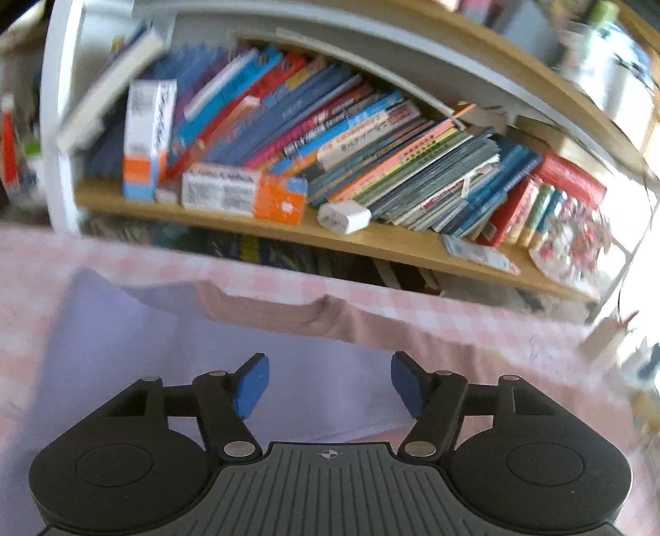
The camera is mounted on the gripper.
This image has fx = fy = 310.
### Measure the straight-line distance from point (422,382) to point (324,82). (Unit: centimeters) Tell me briefly.
Just about 33.8 cm.

### Let me know the depth of point (496,191). (Unit: centimeters) Answer in a sentence.
It's 39.1 cm away.

### am i right that point (324,82) is further from camera than point (550,247)
no

### Between point (399,271) and point (422,382), what's closest to the camera? Answer in a sentence.
It's point (422,382).

### Compare point (380,383) with point (483,157): which one is closer to the camera? Answer in a sentence.
Point (380,383) is nearer.

### What's the straight distance from point (483,157) over to point (550,247)? (Unit: centimeters) Tell me briefly.
Close to 20.3 cm.

